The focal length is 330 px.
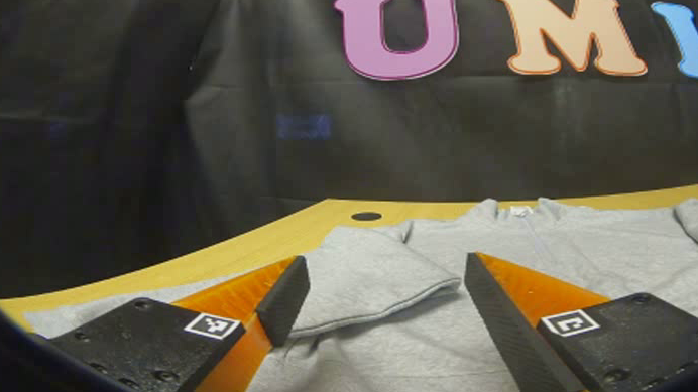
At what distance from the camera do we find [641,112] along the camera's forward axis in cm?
47.0

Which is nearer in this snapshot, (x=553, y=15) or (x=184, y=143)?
(x=553, y=15)

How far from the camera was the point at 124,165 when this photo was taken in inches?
25.02

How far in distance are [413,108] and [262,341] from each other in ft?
2.334

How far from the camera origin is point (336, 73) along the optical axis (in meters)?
0.733

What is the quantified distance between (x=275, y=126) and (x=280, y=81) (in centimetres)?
13.4

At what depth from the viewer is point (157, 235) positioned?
0.758 meters

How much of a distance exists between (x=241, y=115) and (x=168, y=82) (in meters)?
0.232

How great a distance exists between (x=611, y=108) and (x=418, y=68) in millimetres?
473

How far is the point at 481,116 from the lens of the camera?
0.664 meters

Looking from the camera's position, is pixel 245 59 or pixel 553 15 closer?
pixel 553 15

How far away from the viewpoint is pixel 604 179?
1.800ft

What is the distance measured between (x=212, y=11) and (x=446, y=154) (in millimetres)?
810

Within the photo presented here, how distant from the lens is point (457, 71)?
25.82 inches

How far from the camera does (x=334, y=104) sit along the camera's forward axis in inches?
29.56

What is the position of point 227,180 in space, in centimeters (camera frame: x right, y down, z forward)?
(-32.6, -3.6, 82.0)

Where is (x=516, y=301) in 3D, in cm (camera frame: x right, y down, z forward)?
(5.4, 4.3, 9.3)

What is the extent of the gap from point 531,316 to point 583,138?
0.684 metres

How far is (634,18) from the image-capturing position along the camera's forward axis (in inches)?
16.96

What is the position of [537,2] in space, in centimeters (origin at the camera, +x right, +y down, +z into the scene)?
(44.5, -51.7, 54.0)
